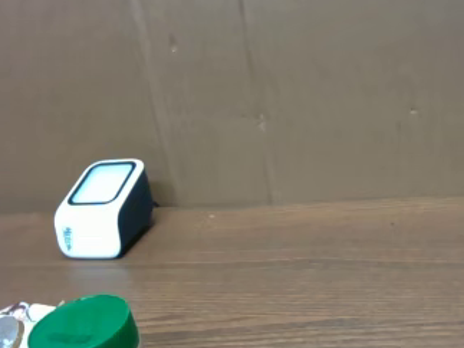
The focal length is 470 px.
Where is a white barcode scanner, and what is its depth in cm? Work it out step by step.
Location: (102, 219)
Opposite edges: (58, 208), (151, 208)
Apparent size = 151 - 58 = 93 px
True size ≈ 11.5 cm
Distance = focal length · true size / apparent size = 470 · 11.5 / 93 = 58.1 cm
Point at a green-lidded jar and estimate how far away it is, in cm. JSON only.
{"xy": [82, 341], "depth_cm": 29.0}
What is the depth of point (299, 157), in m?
0.633
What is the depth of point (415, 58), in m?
0.547
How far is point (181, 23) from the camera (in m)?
0.588
